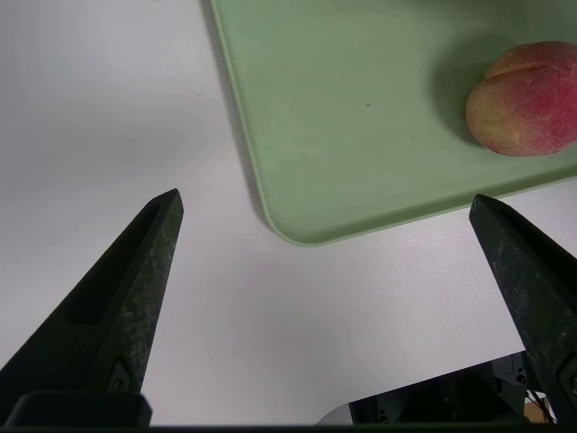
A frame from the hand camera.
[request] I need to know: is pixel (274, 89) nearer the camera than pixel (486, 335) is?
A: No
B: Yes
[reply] B
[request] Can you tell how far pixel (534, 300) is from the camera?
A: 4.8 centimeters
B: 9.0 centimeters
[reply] B
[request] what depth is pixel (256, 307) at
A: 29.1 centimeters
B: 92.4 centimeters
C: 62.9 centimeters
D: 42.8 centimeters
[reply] A
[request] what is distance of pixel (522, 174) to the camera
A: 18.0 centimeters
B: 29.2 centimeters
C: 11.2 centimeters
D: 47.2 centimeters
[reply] B
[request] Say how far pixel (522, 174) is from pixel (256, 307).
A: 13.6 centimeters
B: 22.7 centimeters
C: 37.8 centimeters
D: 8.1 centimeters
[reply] B
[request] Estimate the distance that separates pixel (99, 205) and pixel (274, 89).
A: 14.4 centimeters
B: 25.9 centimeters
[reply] A
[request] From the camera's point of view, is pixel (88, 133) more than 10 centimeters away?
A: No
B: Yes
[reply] B
